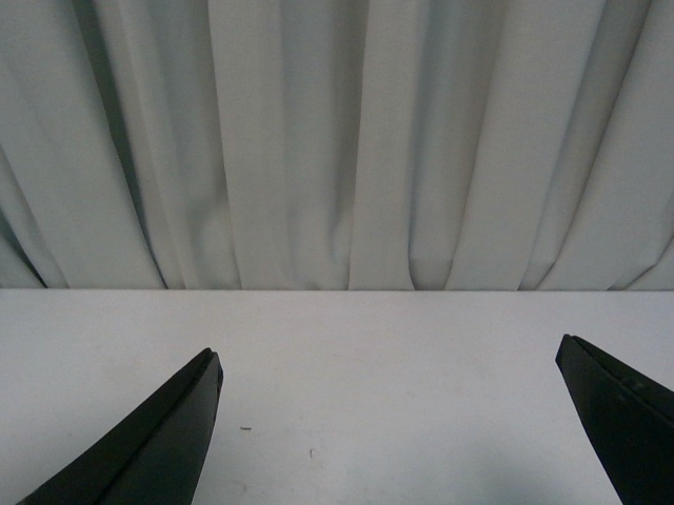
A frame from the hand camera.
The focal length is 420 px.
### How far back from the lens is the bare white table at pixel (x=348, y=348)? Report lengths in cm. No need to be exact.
48 cm.

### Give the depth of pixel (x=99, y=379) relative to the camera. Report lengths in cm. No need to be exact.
44 cm.

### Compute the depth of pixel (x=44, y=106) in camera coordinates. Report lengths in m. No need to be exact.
0.41 m.

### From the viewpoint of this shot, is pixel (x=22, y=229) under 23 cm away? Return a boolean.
False

